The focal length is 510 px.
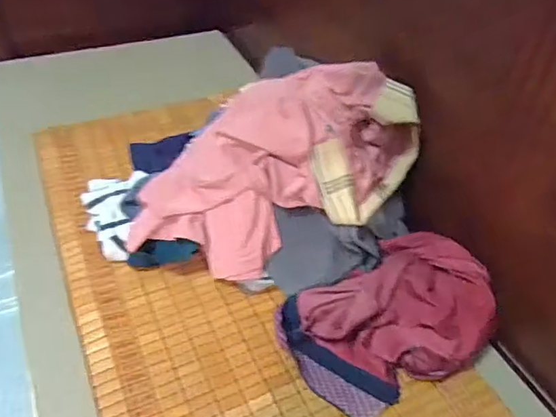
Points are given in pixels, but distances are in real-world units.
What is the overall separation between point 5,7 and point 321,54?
0.78 m

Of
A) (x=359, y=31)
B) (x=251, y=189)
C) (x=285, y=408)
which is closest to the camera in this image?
(x=285, y=408)

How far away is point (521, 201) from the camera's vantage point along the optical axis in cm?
61.2

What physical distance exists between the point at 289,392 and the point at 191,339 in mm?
151

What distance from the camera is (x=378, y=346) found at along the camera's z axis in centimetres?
67.2

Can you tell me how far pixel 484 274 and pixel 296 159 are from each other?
0.993 feet

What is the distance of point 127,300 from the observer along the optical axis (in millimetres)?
736

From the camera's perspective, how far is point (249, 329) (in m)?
0.71

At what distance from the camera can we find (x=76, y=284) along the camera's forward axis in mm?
745

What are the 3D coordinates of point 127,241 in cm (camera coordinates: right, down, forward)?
(-22.3, 4.9, 75.6)

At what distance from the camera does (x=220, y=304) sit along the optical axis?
73.8 cm

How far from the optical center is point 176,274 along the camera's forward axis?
0.78 m

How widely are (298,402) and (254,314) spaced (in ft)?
0.47

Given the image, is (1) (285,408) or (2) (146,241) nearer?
(1) (285,408)

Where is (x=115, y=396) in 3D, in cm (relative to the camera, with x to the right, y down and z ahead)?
(-19.9, 23.1, 62.3)

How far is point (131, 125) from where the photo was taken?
1026 mm

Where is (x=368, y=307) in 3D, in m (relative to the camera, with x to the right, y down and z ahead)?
(0.122, 0.134, 0.686)

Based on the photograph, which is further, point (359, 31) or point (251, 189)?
point (359, 31)

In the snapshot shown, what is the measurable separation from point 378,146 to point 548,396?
41.2 cm

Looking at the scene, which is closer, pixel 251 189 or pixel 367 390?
pixel 367 390

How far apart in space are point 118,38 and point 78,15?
0.367 feet

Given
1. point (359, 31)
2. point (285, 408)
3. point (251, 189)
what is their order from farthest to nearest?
point (359, 31), point (251, 189), point (285, 408)

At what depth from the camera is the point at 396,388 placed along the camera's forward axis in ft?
2.15
